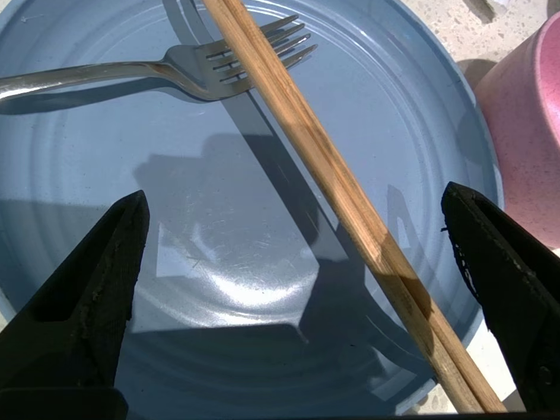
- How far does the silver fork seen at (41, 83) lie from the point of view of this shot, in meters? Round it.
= 0.13
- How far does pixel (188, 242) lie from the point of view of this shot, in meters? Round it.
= 0.15
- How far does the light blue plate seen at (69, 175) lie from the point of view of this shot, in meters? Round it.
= 0.14
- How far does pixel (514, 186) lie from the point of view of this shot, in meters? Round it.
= 0.18
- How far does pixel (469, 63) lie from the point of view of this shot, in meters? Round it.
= 0.23
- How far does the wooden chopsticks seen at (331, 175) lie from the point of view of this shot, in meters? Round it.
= 0.14
